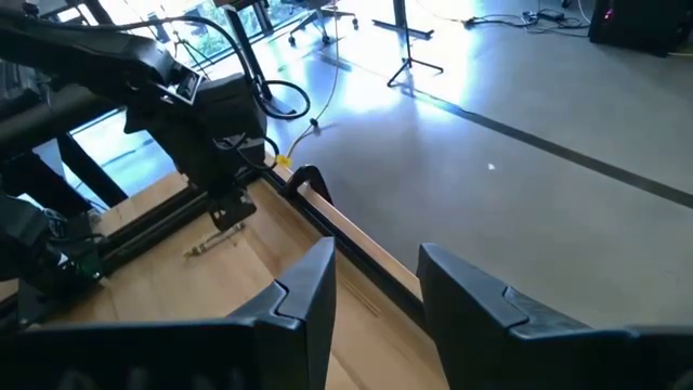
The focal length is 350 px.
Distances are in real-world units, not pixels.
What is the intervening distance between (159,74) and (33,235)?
0.320m

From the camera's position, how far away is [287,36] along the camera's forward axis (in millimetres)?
3539

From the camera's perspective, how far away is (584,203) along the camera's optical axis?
4.862 ft

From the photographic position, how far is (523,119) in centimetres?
193.2

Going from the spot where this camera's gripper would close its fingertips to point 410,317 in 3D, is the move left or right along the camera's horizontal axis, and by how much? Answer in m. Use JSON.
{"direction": "right", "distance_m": 0.059}

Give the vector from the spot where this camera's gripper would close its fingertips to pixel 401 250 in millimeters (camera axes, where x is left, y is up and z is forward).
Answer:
(-197, -220, 1407)

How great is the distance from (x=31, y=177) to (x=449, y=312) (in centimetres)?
99.2

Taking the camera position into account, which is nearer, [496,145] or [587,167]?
[587,167]

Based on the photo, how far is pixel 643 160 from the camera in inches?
61.72

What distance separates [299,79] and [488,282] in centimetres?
300.7

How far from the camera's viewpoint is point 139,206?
0.684 meters

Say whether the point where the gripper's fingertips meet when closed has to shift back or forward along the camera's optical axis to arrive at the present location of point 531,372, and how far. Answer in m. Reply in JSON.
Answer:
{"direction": "back", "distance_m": 0.056}

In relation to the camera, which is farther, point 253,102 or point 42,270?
point 42,270

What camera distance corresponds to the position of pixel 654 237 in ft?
4.302

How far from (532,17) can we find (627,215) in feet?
6.501

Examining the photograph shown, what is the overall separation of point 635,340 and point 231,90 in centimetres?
41.5

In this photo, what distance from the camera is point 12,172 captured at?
0.737 m

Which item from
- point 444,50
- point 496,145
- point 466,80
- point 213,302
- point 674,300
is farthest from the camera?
point 444,50

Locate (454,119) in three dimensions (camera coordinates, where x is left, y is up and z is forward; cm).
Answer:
(-59.5, 44.3, 206.7)

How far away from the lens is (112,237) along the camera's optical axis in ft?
2.024

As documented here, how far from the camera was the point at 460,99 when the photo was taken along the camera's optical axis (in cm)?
218.8

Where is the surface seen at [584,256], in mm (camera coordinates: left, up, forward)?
(-873, -231, 1319)

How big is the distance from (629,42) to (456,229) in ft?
5.858

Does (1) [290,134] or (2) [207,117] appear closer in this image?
(2) [207,117]

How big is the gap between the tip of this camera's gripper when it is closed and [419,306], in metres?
0.333

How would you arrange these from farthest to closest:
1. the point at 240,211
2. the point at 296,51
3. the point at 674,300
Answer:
the point at 296,51 > the point at 674,300 > the point at 240,211

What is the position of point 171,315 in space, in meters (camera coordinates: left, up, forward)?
(0.260, -0.173, 0.500)
